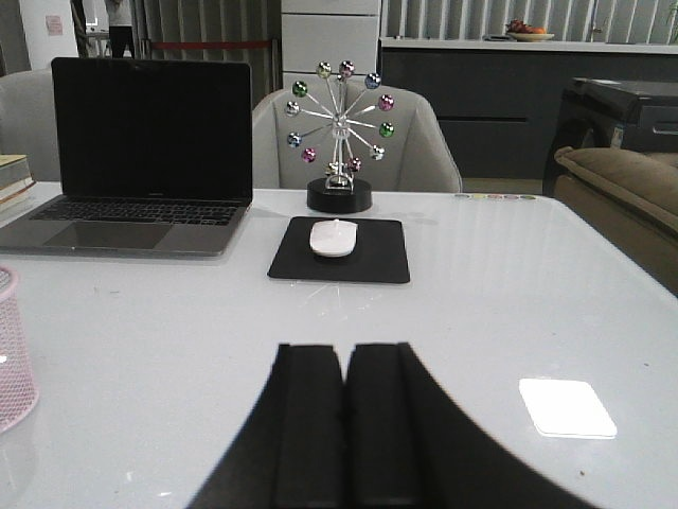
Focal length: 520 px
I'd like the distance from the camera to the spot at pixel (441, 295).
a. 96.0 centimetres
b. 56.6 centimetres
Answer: b. 56.6 centimetres
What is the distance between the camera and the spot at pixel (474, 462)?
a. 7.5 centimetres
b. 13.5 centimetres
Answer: a. 7.5 centimetres
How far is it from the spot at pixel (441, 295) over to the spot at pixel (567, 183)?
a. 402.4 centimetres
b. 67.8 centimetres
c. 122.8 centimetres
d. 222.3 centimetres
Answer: c. 122.8 centimetres
